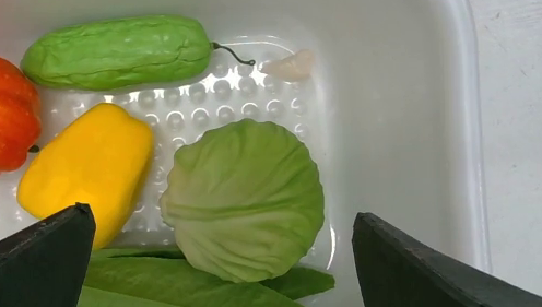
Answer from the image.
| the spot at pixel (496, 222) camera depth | 14.5 inches. |
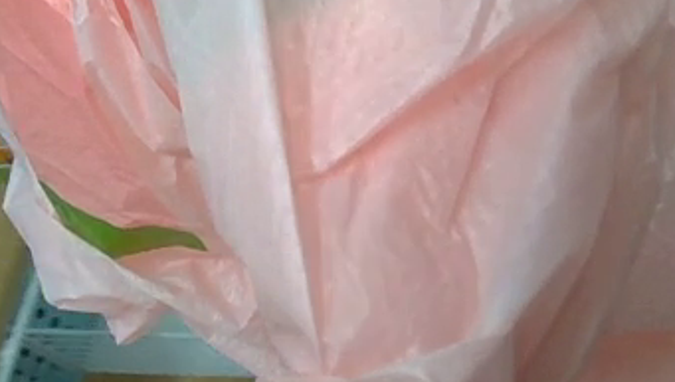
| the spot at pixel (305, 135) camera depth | 2.9 inches. |
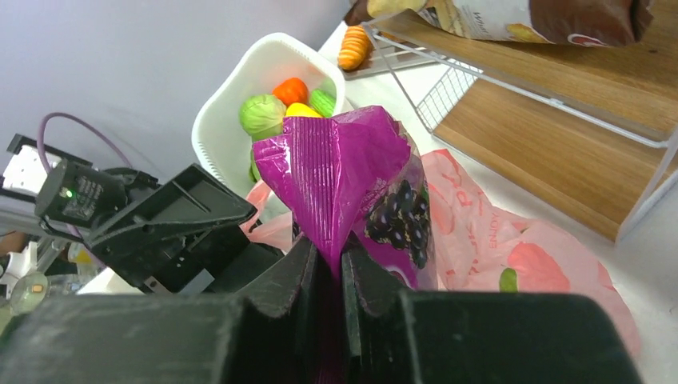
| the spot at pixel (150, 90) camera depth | 28.5 inches. |
